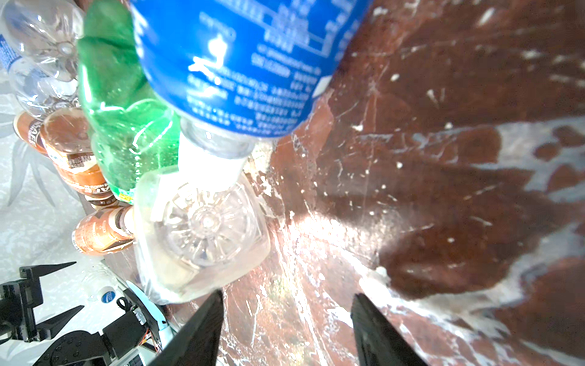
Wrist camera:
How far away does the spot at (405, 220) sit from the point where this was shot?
approximately 8.8 cm
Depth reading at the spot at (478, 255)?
approximately 7.7 cm
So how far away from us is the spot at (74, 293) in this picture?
approximately 58.7 cm
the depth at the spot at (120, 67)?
approximately 8.3 cm
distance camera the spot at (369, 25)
approximately 7.6 cm
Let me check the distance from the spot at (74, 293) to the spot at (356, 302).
approximately 84.2 cm
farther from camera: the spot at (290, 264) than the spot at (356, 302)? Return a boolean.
true
